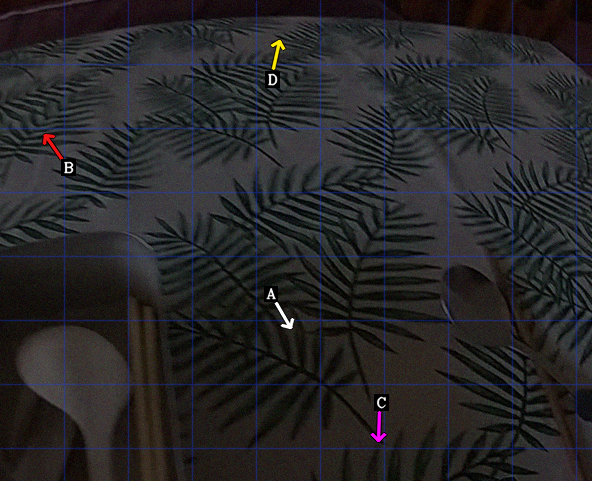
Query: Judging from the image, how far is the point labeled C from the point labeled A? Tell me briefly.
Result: roughly 7.5 cm
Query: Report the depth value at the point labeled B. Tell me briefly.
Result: Estimated at 39.1 cm.
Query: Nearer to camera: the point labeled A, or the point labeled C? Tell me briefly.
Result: The point labeled C, it seems.
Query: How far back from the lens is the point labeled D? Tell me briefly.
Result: Approximately 54.3 cm.
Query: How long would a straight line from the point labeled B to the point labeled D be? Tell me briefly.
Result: About 27.1 cm.
